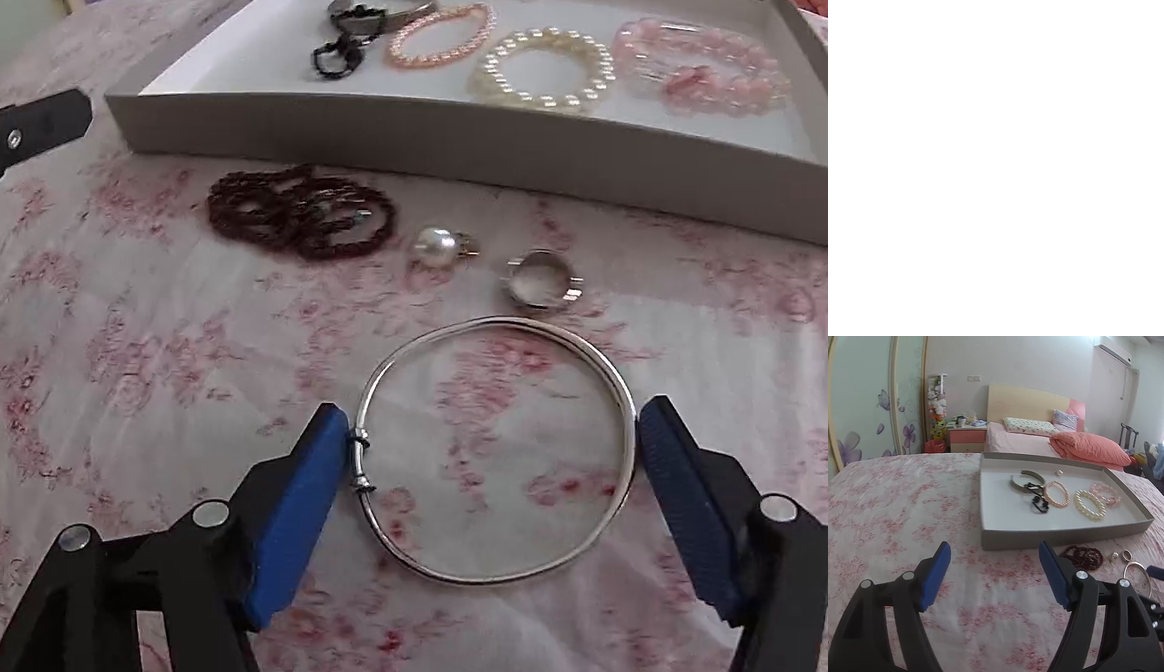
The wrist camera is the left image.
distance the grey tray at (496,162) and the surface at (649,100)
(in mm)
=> 89
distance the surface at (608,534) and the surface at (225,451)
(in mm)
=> 98
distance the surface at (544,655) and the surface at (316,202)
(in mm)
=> 149
